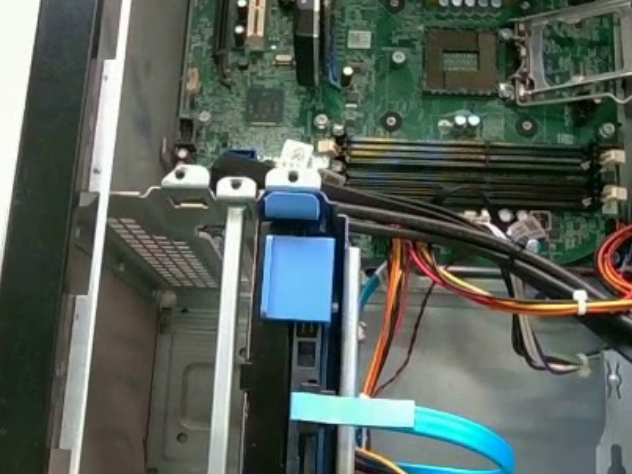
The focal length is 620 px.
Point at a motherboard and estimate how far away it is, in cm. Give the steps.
Pixel: (367, 58)
Edges: (182, 90), (613, 97)
Size in pixels = √((613 − 182)² + (97 − 90)²) = 431 px
Actual size ≈ 23.6 cm
Distance from the camera = focal length × actual size / size in pixels = 620 × 23.6 / 431 = 33.9 cm
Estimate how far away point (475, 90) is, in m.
0.346
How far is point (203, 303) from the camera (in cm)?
35.0
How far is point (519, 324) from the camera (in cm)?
27.8
